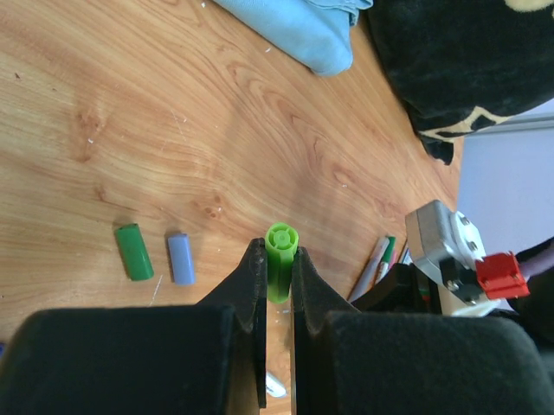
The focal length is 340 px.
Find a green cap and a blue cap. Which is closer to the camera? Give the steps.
Green cap: pixel (281, 237), depth: about 12.7 cm
Blue cap: pixel (179, 246), depth: about 20.2 cm
Comparison: 12.7 < 20.2
Answer: green cap
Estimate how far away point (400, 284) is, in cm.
23.3
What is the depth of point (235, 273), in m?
0.106
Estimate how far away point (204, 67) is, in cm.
22.2
